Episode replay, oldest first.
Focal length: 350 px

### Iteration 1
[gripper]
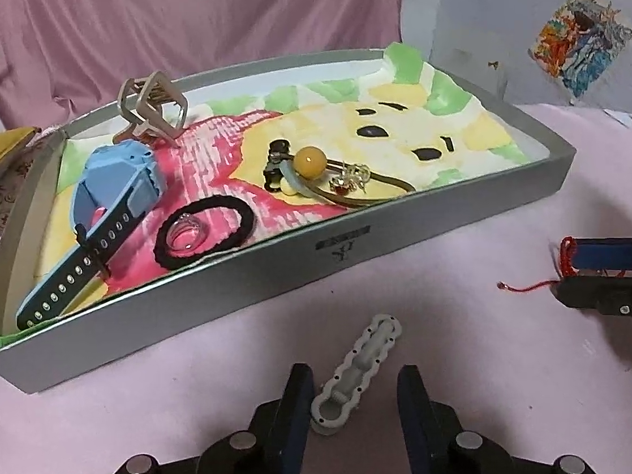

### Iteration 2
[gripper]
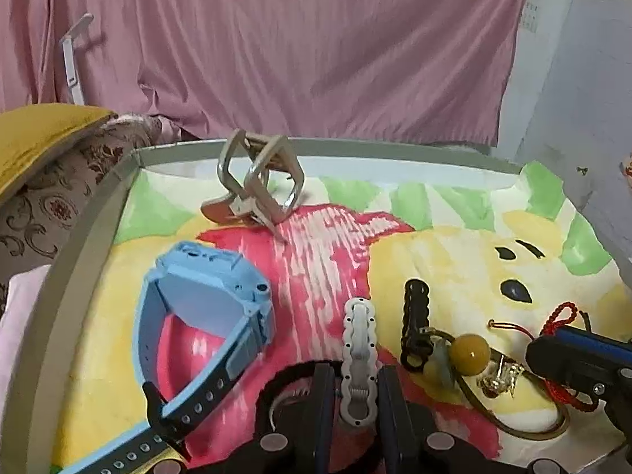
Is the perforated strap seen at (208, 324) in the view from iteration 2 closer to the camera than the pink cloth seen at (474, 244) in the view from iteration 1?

Yes.

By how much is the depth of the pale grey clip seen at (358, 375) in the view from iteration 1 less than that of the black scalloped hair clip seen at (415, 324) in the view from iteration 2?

0.040 metres.

